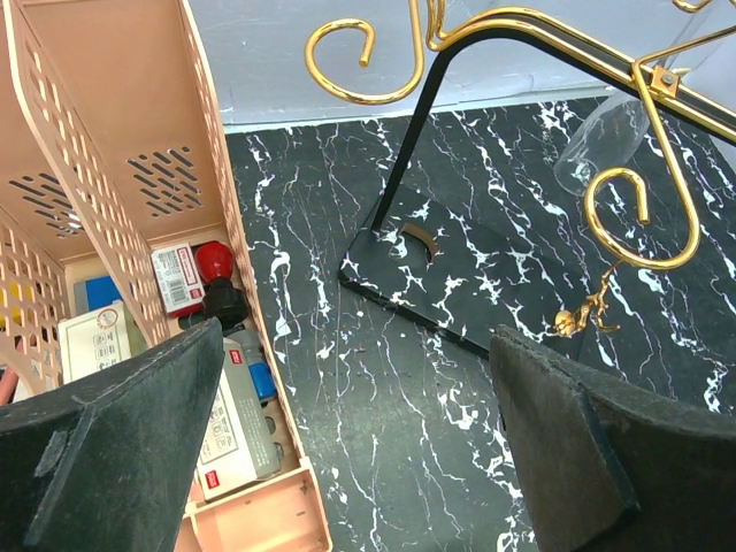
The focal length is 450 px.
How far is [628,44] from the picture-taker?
648 mm

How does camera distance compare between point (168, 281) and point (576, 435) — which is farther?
point (168, 281)

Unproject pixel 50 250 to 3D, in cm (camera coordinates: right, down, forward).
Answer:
(-27.7, -2.6, 39.9)

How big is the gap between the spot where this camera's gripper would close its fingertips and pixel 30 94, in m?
0.19

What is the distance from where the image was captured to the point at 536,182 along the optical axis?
22.80 inches

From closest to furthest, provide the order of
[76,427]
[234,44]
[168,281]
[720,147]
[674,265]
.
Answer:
[76,427], [674,265], [168,281], [234,44], [720,147]

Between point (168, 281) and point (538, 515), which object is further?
point (168, 281)

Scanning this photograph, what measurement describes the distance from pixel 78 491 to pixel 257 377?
323mm

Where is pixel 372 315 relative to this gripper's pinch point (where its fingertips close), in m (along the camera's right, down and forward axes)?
(0.015, 0.019, 0.318)

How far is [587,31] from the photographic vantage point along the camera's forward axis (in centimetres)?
60.7

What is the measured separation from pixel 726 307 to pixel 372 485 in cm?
48.0

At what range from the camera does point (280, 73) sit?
1.703 ft

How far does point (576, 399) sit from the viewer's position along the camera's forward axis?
8.8cm

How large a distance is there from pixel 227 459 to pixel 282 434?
66 millimetres

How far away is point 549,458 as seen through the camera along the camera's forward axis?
0.10 meters

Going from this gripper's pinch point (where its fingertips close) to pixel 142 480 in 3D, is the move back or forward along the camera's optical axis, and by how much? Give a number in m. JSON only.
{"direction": "back", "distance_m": 0.054}

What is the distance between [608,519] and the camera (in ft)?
0.25

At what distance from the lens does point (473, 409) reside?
1.445 feet

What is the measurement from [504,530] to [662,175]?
521mm

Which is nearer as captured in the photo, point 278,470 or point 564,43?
point 564,43

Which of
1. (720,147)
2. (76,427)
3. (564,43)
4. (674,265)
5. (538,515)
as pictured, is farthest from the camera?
(720,147)

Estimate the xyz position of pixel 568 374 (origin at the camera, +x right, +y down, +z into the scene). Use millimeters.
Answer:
(45, 21, 98)

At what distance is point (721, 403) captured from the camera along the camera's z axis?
485mm

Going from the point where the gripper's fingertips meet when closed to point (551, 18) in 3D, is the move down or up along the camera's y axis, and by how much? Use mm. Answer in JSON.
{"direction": "up", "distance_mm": 168}

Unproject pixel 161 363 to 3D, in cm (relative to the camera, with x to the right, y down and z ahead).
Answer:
(-4.6, 2.0, 10.5)

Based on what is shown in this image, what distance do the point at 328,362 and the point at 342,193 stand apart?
0.20m

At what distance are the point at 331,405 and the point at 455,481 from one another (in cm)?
13.3
